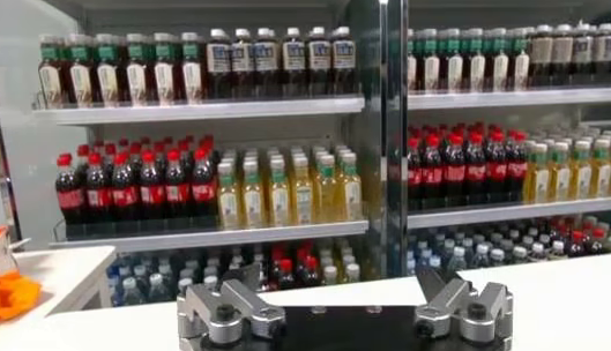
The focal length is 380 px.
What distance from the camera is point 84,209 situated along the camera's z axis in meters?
1.050

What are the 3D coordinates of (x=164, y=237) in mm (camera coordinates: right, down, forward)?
(-389, 171, 1060)

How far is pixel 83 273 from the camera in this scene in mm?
725

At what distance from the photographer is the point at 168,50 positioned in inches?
40.09

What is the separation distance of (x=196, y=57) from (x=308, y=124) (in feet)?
1.552

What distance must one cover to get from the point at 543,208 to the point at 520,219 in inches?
10.58

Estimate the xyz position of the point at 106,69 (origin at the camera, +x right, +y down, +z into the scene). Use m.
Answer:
(-0.519, -0.276, 1.005)

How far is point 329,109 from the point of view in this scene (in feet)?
3.563

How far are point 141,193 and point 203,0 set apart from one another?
625 mm

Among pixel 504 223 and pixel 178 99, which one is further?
pixel 504 223

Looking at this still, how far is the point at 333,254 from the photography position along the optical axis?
130.5 centimetres

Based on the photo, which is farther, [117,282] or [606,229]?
[606,229]

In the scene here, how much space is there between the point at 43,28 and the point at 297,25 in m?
0.773

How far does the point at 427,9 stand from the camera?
4.366 feet

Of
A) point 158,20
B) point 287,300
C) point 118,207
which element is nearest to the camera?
point 287,300

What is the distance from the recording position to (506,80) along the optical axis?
1160 mm

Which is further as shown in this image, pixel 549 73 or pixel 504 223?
pixel 504 223

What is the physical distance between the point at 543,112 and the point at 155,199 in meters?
1.484

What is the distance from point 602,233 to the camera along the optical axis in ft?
4.058

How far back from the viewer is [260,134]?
4.470ft

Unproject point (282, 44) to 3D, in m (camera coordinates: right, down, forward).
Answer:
(-0.064, -0.367, 1.068)

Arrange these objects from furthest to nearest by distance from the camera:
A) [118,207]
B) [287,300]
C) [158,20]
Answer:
1. [158,20]
2. [118,207]
3. [287,300]

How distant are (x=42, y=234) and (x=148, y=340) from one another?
2.616 ft
